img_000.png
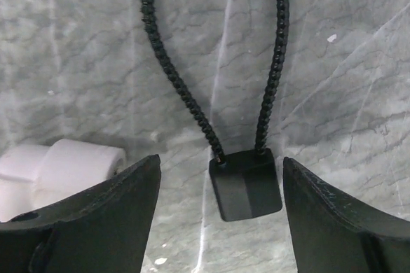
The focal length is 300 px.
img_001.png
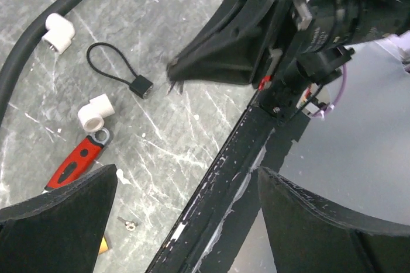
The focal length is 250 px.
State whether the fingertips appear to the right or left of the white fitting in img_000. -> Right.
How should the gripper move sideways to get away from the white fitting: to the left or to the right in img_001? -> Right.
